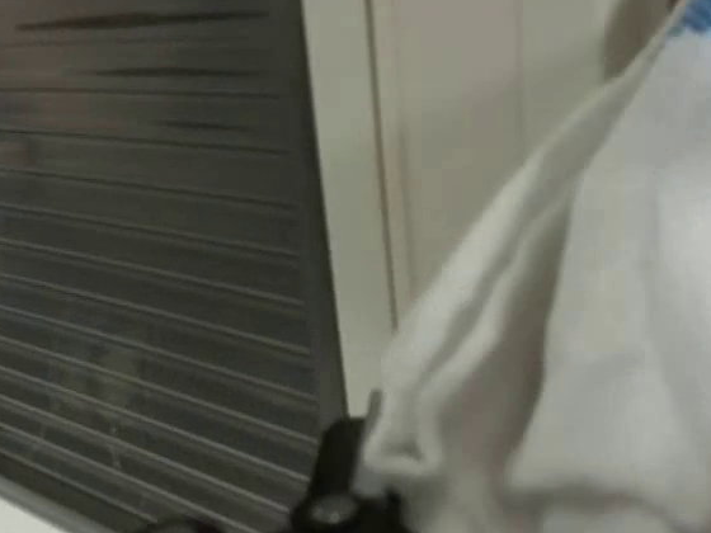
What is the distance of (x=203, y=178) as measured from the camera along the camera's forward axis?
0.22m

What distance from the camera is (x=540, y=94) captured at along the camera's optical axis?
14.9cm

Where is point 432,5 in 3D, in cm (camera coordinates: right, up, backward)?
(1.3, 4.4, -16.0)

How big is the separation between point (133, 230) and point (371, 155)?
9.3 cm

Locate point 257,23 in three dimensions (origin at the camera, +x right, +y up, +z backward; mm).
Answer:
(-19, 49, -194)

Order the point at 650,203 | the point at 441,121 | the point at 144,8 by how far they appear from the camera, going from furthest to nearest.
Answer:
the point at 144,8, the point at 441,121, the point at 650,203

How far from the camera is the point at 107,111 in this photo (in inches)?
9.49

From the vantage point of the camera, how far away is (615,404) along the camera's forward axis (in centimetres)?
12.6

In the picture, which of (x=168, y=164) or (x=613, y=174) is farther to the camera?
(x=168, y=164)

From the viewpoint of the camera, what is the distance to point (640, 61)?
0.13 meters

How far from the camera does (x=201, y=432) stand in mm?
255

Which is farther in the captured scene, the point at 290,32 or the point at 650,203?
the point at 290,32

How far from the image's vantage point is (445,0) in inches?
6.21

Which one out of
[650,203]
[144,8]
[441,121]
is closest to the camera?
[650,203]

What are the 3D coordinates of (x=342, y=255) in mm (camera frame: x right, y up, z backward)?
(-2, 2, -191)

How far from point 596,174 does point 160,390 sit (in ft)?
0.54

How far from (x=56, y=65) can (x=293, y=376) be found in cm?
10.3

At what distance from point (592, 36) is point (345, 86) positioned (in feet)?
0.17

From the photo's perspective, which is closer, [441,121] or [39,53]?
[441,121]

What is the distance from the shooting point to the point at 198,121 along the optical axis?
0.22 meters

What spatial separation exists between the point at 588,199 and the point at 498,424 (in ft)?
0.12

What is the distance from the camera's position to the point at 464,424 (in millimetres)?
133

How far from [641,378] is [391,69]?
7.5cm
